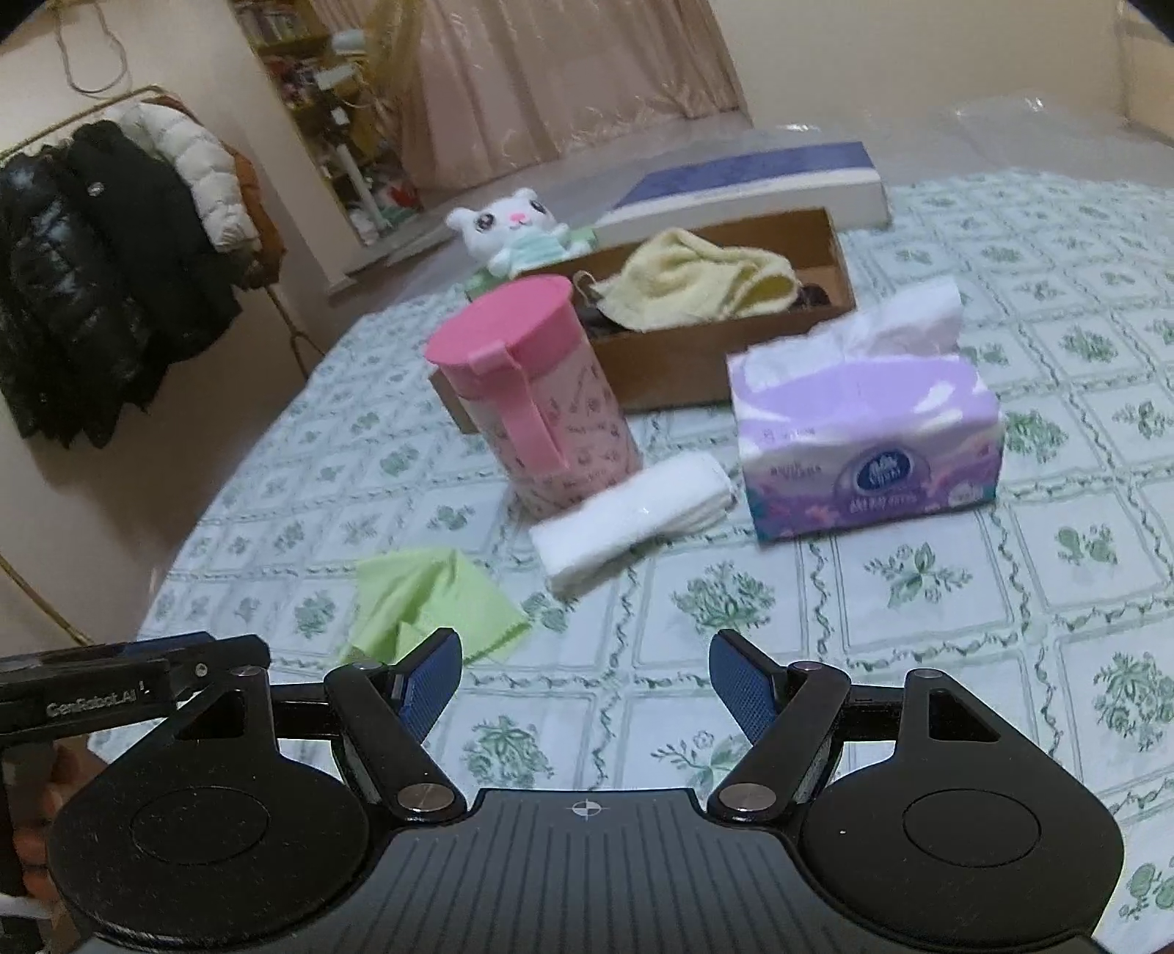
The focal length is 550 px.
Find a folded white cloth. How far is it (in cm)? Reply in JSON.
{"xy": [630, 517], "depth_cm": 30.1}
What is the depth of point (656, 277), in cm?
43.5
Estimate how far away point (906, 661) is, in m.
0.200
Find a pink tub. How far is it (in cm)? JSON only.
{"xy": [535, 410], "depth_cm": 27.9}
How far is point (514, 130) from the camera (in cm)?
182.7
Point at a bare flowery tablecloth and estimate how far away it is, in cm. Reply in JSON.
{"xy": [954, 646], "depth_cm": 19.3}
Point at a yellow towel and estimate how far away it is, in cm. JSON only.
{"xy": [698, 282], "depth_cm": 43.2}
